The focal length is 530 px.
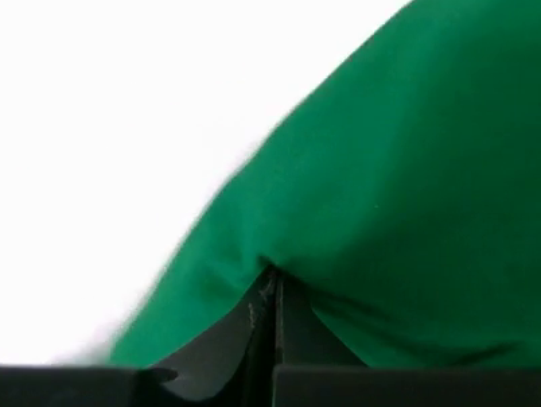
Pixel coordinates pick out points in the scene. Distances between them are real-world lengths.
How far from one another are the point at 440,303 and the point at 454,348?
0.014 metres

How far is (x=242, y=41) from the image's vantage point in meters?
0.134

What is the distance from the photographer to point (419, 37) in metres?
0.109

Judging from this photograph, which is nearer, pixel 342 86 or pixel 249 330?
pixel 249 330

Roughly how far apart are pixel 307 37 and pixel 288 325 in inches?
2.61

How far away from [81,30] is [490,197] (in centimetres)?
13.1

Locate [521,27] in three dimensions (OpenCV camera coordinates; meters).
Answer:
(0.048, -0.033, 0.098)

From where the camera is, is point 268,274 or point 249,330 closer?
point 249,330

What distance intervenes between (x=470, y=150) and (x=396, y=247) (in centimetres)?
3.0

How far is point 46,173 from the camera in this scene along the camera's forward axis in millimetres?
214

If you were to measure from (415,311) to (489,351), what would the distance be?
0.020 m

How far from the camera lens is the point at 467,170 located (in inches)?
4.45

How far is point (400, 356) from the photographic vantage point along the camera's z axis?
0.140 meters

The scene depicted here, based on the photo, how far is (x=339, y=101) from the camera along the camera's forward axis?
12.7 centimetres

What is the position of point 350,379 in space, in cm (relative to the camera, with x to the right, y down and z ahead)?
(0.5, 1.1, 3.4)

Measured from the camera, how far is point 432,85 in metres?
0.110

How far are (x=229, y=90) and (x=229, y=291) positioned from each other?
0.063 metres

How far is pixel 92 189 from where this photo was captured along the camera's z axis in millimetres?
200

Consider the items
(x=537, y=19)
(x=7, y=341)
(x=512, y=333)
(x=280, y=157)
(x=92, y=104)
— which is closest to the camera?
(x=537, y=19)

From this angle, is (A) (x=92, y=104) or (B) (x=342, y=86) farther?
(A) (x=92, y=104)

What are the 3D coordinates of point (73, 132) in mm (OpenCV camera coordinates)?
(-70, -25, 192)

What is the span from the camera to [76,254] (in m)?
0.226

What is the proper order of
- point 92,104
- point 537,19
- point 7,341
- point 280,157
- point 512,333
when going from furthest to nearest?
point 7,341 → point 92,104 → point 280,157 → point 512,333 → point 537,19
